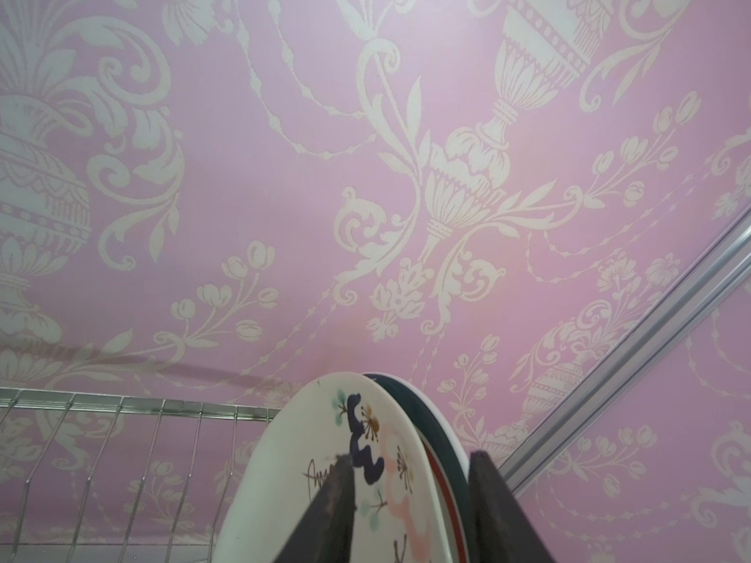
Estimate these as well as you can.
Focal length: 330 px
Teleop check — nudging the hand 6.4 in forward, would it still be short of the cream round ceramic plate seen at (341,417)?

Nope.

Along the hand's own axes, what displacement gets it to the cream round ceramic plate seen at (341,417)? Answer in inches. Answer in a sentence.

The TCP reaches the cream round ceramic plate seen at (341,417) after a tool-frame translation of 1.6 in to the left, 3.0 in down and 3.5 in forward.

